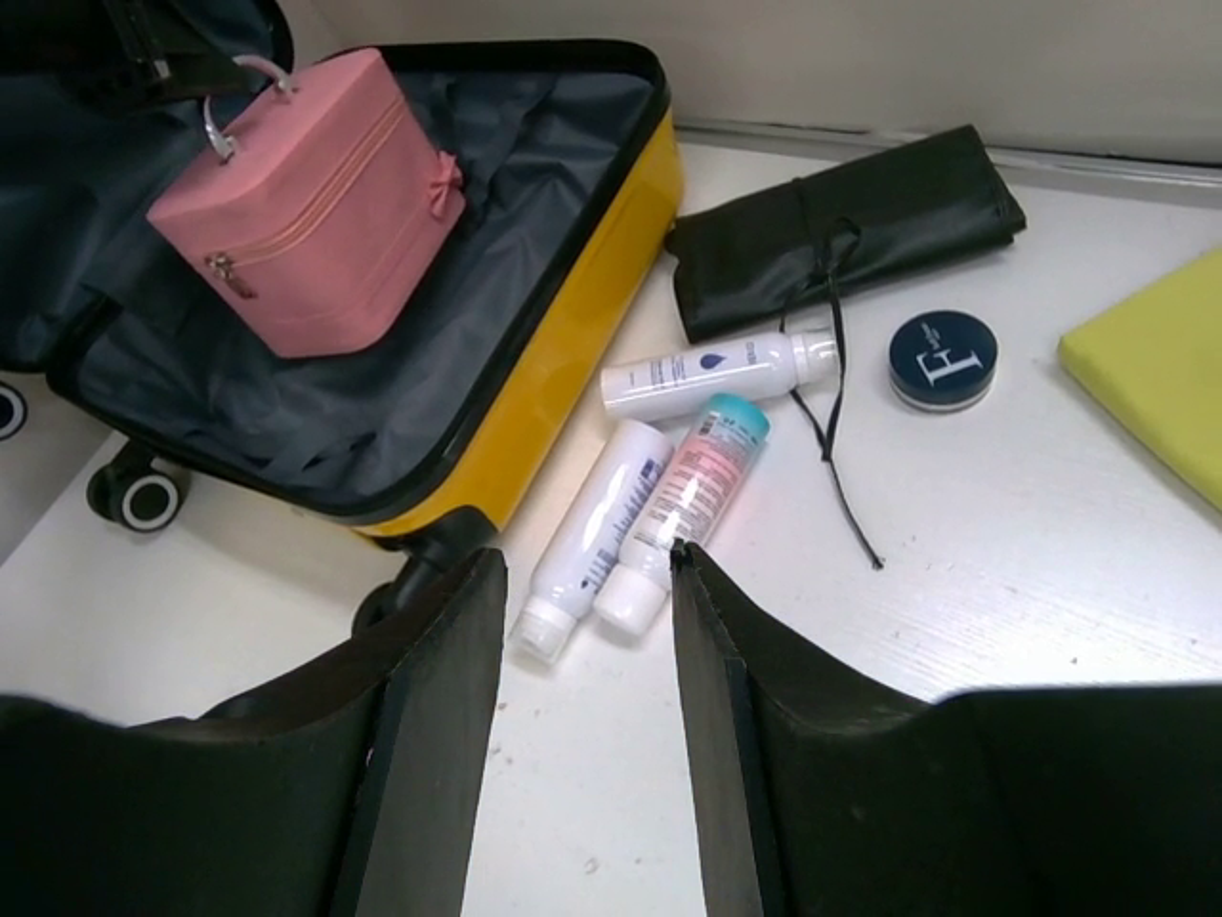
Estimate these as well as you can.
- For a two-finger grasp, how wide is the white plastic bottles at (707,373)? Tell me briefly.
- About 3.5 cm, judging by the image.
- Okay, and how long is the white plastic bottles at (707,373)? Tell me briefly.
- Estimated 15.7 cm.
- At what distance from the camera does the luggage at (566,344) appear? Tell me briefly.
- Approximately 50.6 cm.
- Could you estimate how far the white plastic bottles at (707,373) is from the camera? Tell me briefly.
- About 49.8 cm.
